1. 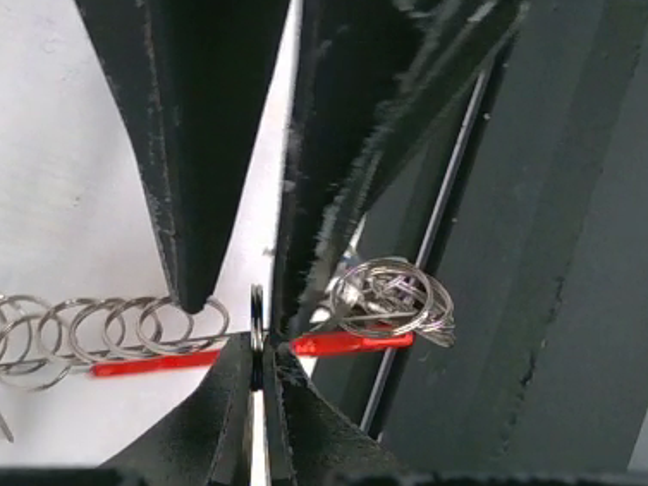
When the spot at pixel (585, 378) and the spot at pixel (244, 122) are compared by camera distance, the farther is the spot at pixel (585, 378).
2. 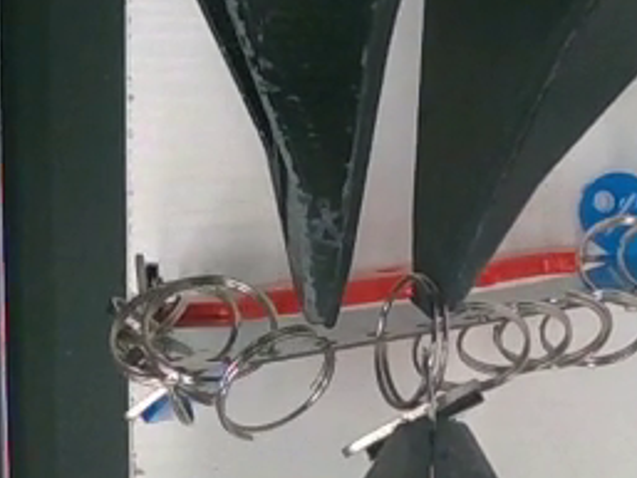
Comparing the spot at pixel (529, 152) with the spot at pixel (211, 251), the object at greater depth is the spot at pixel (211, 251).
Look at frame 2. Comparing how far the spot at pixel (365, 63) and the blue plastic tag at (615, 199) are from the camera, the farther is the blue plastic tag at (615, 199).
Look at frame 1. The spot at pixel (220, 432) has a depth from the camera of 90mm.
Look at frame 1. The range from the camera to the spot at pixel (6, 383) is 252mm.
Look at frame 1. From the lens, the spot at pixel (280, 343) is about 136mm away.
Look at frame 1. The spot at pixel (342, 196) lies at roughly 103mm from the camera.
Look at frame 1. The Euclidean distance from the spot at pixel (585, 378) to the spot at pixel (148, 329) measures 205mm.
